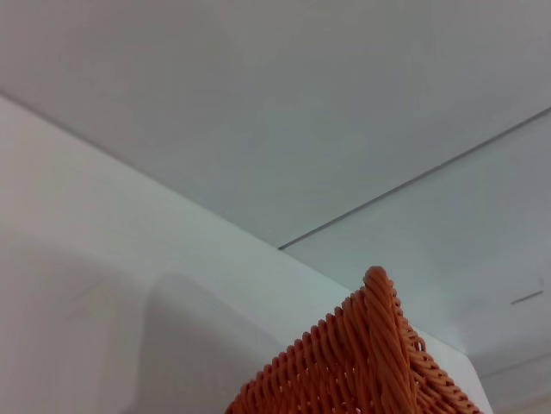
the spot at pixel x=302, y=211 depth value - 42 centimeters
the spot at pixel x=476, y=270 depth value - 58 centimeters
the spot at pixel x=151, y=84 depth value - 28 centimeters
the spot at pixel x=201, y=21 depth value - 26 centimeters
